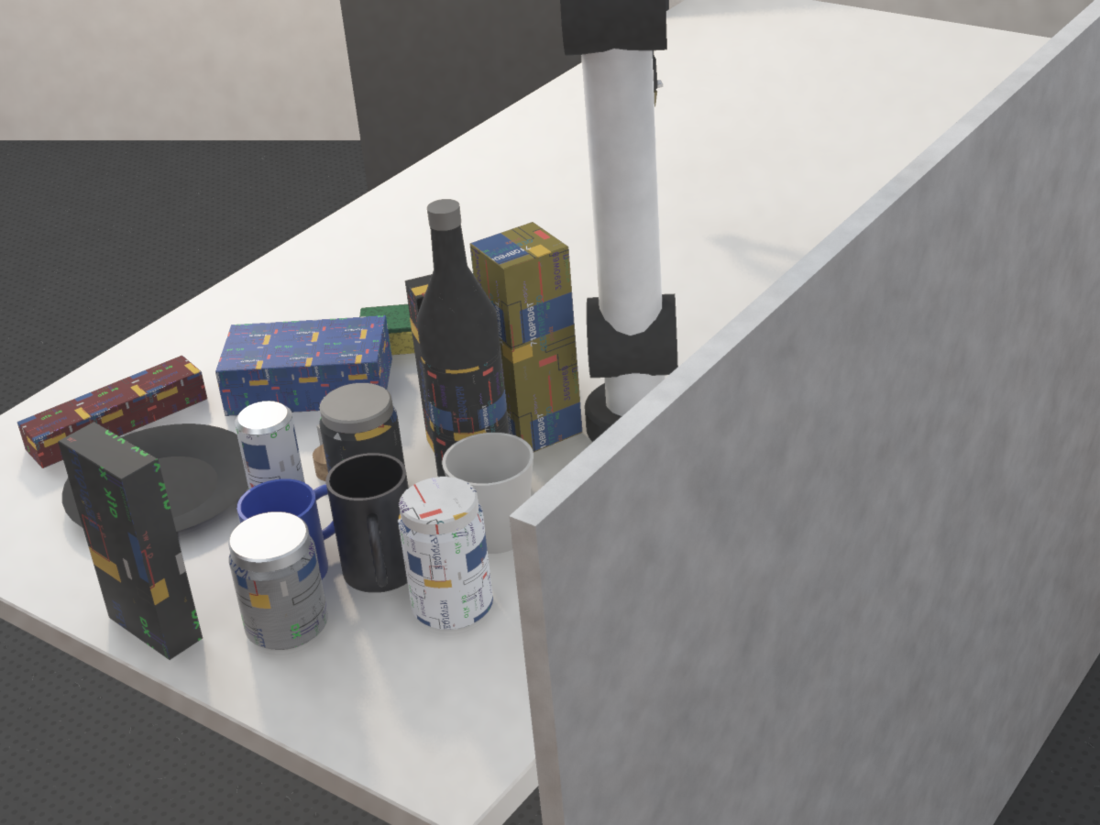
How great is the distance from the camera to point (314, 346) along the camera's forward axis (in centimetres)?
176.5

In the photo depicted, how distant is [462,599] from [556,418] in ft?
0.974

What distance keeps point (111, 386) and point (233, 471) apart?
20.5cm

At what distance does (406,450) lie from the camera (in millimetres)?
1690

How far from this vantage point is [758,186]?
2.140 m

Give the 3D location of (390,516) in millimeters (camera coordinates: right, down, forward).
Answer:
(-143, 93, 1462)

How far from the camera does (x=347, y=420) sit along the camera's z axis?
154.6 centimetres

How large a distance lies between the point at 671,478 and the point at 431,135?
2.022 metres

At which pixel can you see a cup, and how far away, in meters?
(492, 467), 1.560 meters

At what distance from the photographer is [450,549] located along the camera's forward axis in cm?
139.5

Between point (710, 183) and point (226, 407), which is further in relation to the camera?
point (710, 183)

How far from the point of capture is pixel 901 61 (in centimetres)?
245.4

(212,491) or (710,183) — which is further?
(710,183)

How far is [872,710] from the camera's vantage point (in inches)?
64.01

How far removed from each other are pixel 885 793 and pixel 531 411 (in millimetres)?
563

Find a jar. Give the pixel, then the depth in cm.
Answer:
(445, 553), 139.6 cm

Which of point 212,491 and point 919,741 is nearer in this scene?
point 212,491

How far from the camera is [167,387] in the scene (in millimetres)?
1763

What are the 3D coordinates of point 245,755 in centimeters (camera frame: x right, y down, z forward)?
(-44.5, 50.2, 239.2)
